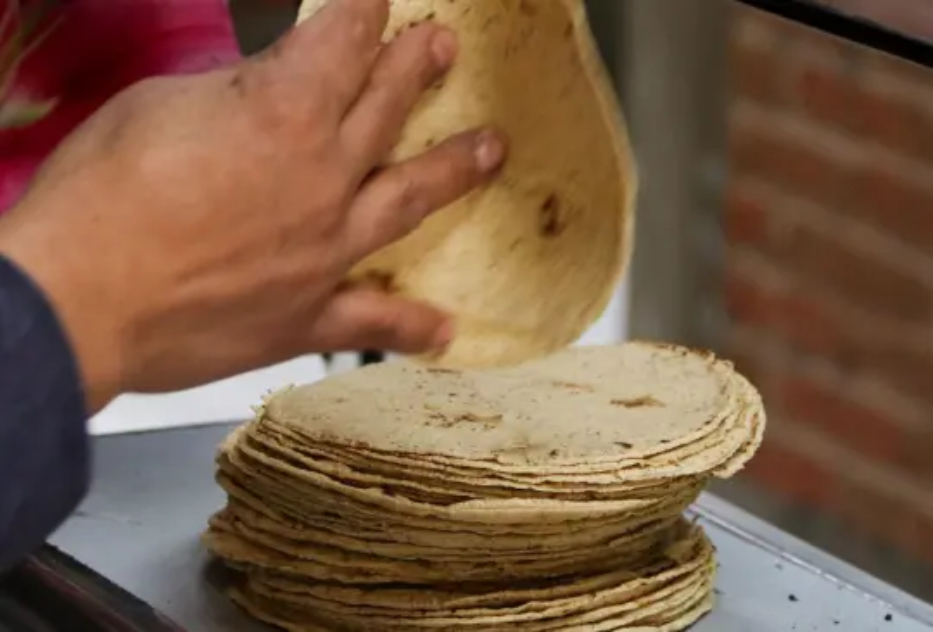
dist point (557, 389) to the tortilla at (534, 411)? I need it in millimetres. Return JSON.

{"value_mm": 20}

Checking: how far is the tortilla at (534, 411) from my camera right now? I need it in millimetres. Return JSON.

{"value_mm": 711}

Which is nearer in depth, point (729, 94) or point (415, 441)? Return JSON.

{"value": "point (415, 441)"}

